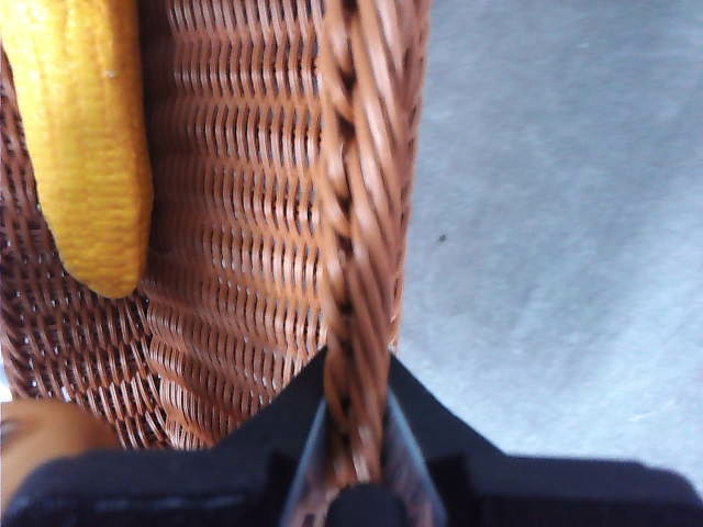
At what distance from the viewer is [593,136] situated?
9.34 inches

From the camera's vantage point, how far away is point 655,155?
232mm

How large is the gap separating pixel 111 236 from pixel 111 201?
0.015 meters

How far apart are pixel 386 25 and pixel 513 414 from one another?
242 mm

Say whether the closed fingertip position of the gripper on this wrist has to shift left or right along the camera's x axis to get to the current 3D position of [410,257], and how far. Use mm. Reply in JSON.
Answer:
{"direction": "right", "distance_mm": 28}

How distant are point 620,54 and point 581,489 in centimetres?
23.2

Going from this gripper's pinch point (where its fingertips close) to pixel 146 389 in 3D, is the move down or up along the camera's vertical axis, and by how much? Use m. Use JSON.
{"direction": "down", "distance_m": 0.038}

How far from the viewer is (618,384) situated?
0.848 feet

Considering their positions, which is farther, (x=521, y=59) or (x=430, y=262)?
(x=430, y=262)

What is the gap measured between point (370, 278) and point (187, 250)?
0.144 meters

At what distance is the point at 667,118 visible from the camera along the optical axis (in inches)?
8.97

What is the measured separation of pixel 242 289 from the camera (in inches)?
7.89

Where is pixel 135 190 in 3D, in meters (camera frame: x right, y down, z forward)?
(-0.092, -0.029, 0.205)

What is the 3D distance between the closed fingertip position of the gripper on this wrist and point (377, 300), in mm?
41

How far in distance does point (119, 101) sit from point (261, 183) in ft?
0.213

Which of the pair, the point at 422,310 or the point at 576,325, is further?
the point at 422,310

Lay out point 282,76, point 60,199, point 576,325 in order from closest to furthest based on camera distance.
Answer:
point 282,76 < point 60,199 < point 576,325

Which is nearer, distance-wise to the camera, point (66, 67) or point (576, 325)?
point (66, 67)

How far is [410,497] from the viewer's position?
0.074 meters

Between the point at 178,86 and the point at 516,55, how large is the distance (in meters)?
0.156

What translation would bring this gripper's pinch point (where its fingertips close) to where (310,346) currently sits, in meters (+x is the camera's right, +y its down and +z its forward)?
(-0.018, 0.006, 0.050)

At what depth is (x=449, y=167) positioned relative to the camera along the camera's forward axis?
259 mm

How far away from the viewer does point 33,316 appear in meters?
0.220

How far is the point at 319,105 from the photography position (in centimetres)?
16.6

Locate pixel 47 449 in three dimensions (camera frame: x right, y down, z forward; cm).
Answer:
(-11.5, 6.9, 18.2)

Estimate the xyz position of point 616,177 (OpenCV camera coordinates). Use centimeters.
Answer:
(12.3, -4.1, 23.8)

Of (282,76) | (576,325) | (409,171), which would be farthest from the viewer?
(576,325)
